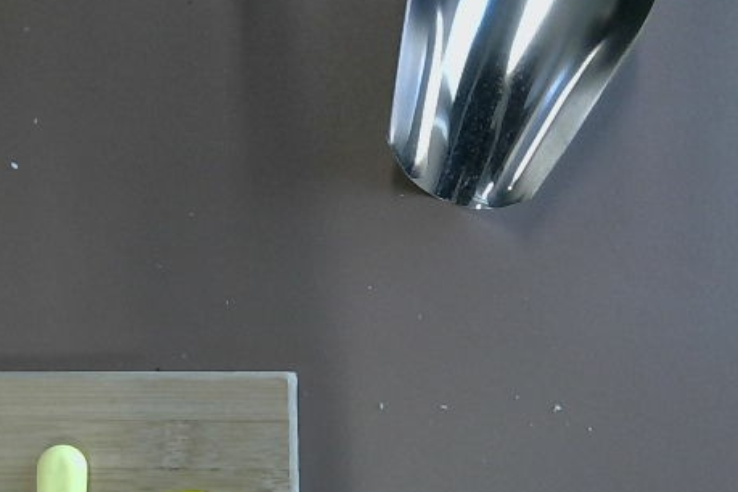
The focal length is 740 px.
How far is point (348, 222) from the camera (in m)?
0.34
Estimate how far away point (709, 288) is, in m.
0.34
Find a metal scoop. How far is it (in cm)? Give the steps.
Location: (526, 13)
Edge pixels: (401, 43), (613, 72)
Size in the image = sqrt((613 - 401)**2 + (72 - 43)**2) = 214 px
Real size ~ 8.8 cm
Depth = focal length * real size / size in the image = 740 * 8.8 / 214 = 30.4 cm
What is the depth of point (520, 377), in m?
0.34
